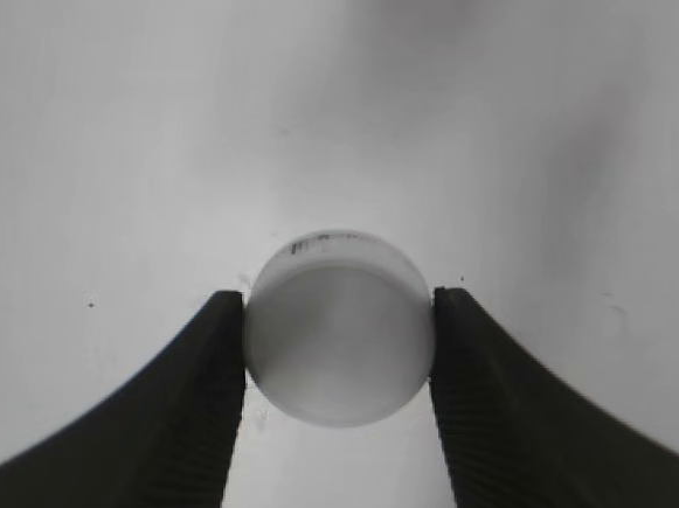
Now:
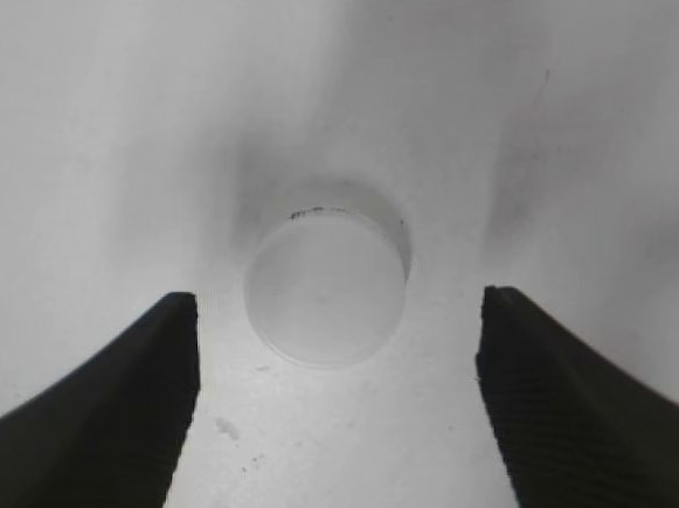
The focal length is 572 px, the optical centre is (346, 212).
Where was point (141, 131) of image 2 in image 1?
[201, 63]
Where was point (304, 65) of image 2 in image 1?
[311, 20]
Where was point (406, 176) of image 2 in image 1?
[377, 96]
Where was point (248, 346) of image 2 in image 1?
[268, 216]
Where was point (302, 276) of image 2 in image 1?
[306, 165]
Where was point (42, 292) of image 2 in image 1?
[127, 176]
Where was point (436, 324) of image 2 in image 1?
[397, 200]
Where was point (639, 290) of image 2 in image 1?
[531, 175]
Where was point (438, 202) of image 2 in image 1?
[399, 114]
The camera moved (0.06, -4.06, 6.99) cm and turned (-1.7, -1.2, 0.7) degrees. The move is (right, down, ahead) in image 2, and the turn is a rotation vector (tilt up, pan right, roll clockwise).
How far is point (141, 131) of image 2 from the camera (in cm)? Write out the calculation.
Same point in image 1: (201, 63)
Lens distortion: small
With the camera's turn undone = (201, 63) rotated by (1.7, 1.2, -0.7) degrees = (211, 47)
Disparity in y = 47 − 131 = -84 px
Pixels from centre = 47 − 212 = -165 px
Depth = (focal length × move down − pixels from centre × move ahead) / disparity = (572 × (-4.06) − (-165) × 6.99) / (-84) = (-2322.32 − (-1153.35)) / (-84) = -1168.97 / (-84) = 13.9 cm
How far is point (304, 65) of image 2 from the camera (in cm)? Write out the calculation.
Same point in image 1: (311, 20)
Lens distortion: small
With the camera's turn undone = (311, 20) rotated by (1.7, 1.2, -0.7) degrees = (320, 2)
Disparity in y = 2 − 65 = -63 px
Pixels from centre = 2 − 212 = -210 px
Depth = (focal length × move down − pixels from centre × move ahead) / disparity = (572 × (-4.06) − (-210) × 6.99) / (-63) = (-2322.32 − (-1467.9)) / (-63) = -854.42 / (-63) = 13.6 cm
